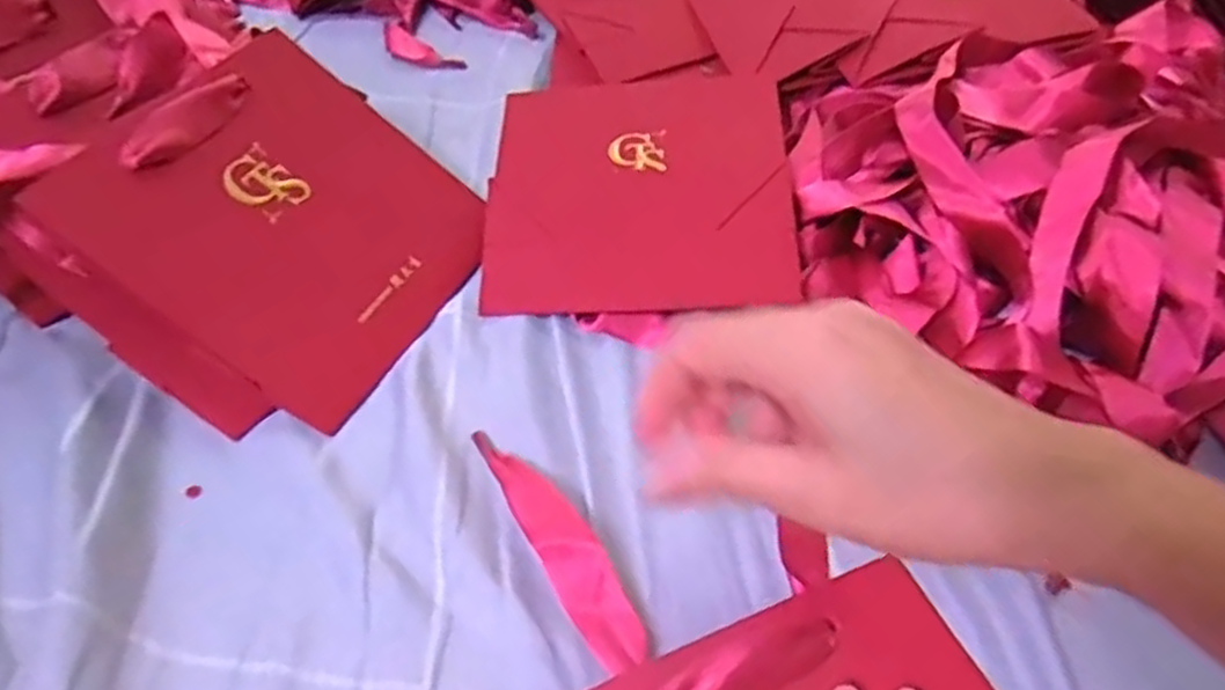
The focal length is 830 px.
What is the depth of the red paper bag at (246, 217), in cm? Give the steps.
Edges: (50, 172), (342, 425)
Physical span ≈ 16.4 cm
Span in pixels = √((342 - 50)² + (425 - 172)²) = 386 px
Depth = focal length · physical span / span in pixels = 830 · 16.4 / 386 = 35.3 cm
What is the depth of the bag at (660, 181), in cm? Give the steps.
Edges: (486, 201), (793, 199)
Physical span ≈ 14.6 cm
Span in pixels = √((793 - 486)² + (201 - 199)²) = 307 px
Depth = focal length · physical span / span in pixels = 830 · 14.6 / 307 = 39.5 cm
